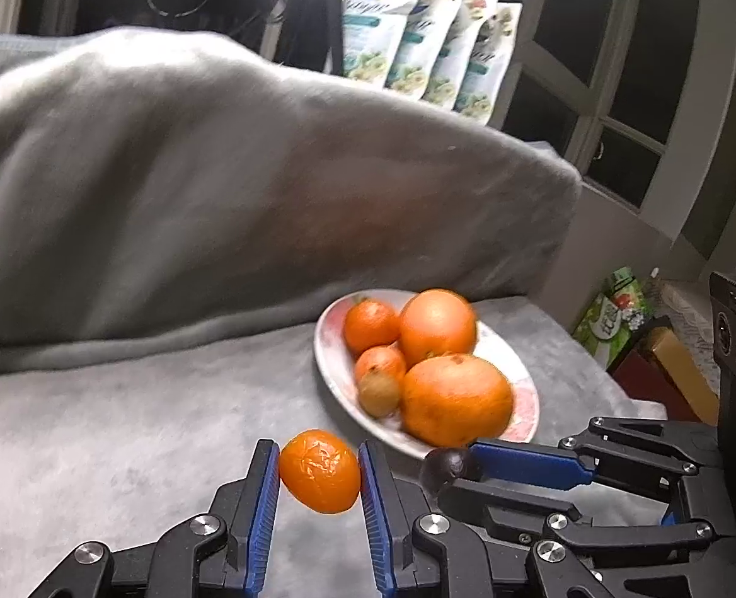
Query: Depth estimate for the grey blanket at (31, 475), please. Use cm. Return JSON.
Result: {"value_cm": 13.1}
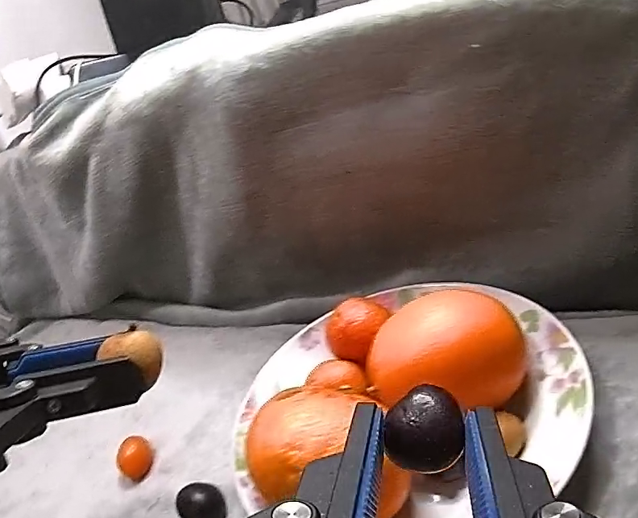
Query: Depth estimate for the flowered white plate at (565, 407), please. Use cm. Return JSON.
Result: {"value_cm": 19.1}
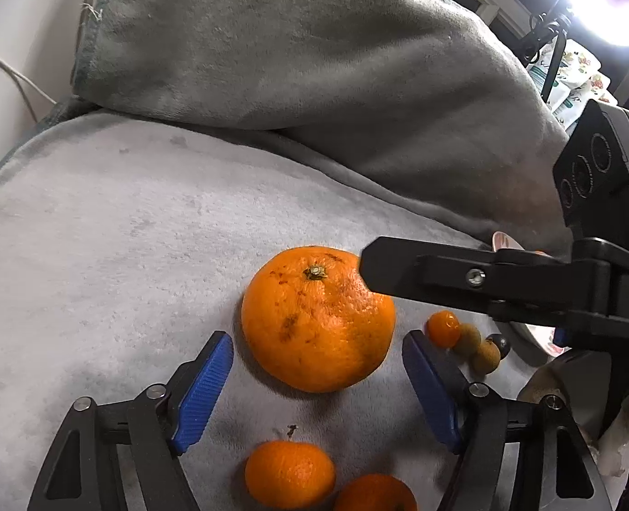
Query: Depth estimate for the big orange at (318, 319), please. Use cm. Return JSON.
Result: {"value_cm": 10.4}
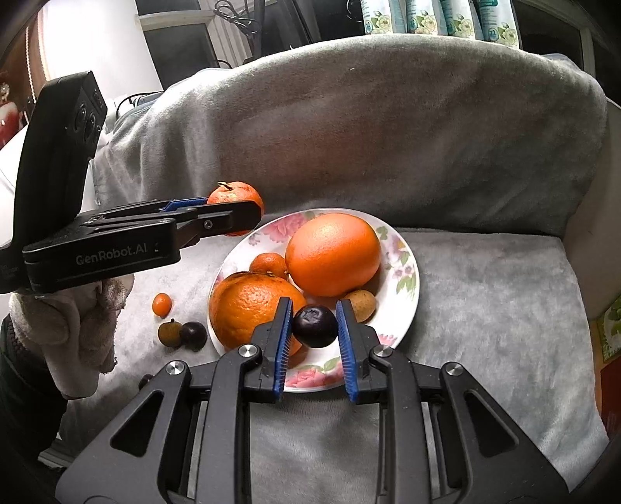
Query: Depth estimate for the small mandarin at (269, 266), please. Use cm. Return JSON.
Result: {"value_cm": 20.2}
